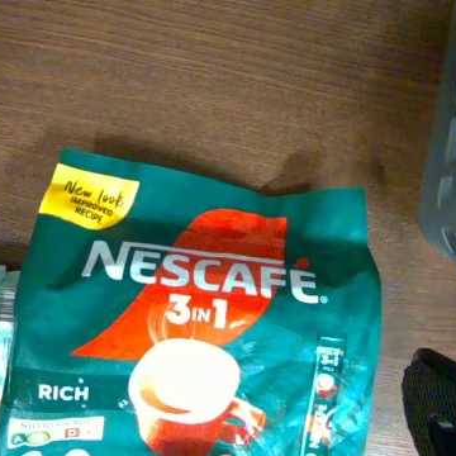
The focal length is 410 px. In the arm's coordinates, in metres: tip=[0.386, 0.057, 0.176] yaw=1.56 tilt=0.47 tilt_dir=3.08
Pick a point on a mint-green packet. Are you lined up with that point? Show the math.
Mint-green packet: at (198, 304)
Going straight down, the gripper lands at: (199, 296)
Offset right in the image: about -0.001 m
Offset up in the image: about -0.004 m
Image right, in the arm's axes = (cos(yaw), sin(yaw)) = (cos(1.56), sin(1.56)) = (0.011, 1.000)
Image up, in the arm's axes = (-sin(yaw), cos(yaw)) = (-1.000, 0.011)
Move = offset right * image right + offset up * image up = -0.001 * (0.011, 1.000) + (-0.004) * (-1.000, 0.011) = (0.004, -0.001) m
Goal = tip + move = (0.386, 0.057) + (0.004, -0.001) = (0.390, 0.056) m
Length of the move = sqrt(0.004^2 + (-0.001)^2) = 0.004 m
Lined up (within 0.02 m)? 0.004 < 0.02, so yes
